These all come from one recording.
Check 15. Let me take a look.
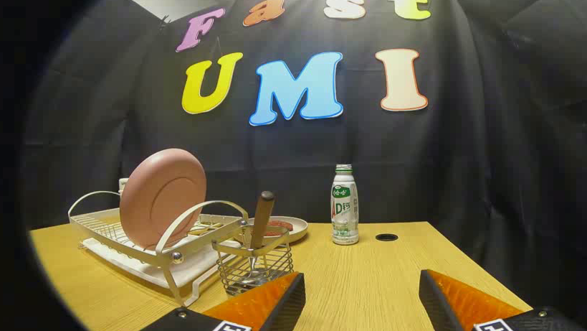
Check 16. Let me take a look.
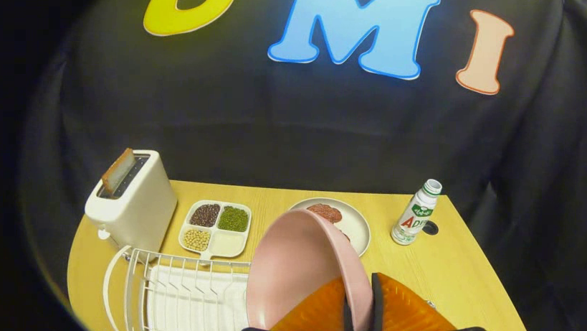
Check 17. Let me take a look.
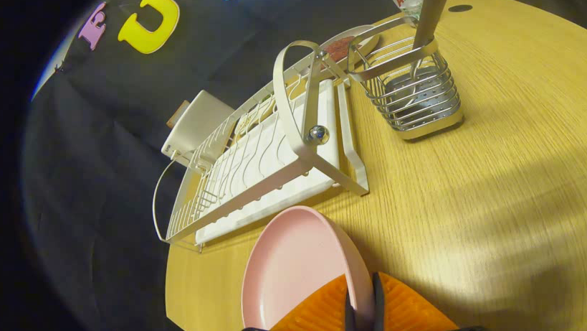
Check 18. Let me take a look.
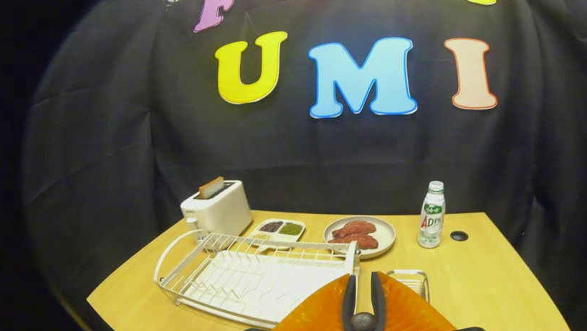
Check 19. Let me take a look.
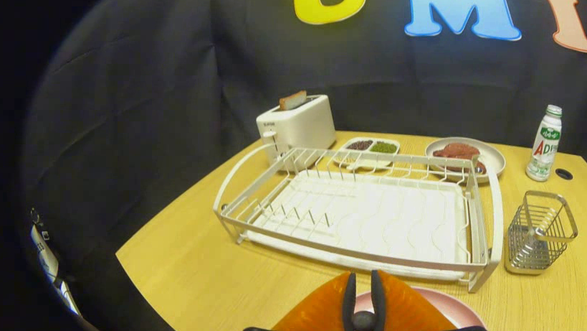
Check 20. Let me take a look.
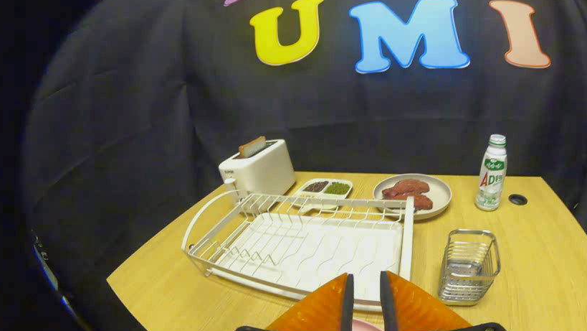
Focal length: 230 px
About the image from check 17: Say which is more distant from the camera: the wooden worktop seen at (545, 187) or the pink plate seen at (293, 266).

pink plate

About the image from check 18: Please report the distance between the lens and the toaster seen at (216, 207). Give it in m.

0.638

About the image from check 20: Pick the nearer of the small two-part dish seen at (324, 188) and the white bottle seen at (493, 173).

white bottle

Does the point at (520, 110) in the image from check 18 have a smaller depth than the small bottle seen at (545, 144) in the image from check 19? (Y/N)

N

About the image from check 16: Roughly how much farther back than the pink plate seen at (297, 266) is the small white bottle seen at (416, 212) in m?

0.213

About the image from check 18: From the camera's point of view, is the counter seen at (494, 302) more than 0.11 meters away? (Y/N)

Y

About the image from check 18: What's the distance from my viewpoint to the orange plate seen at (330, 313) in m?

0.086

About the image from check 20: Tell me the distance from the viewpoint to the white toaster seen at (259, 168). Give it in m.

0.628

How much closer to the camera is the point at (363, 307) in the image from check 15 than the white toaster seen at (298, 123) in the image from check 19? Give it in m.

0.340

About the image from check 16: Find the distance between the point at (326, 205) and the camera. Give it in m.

0.577

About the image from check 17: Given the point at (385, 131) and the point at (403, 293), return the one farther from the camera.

point at (385, 131)

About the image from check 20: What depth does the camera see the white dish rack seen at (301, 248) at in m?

0.459

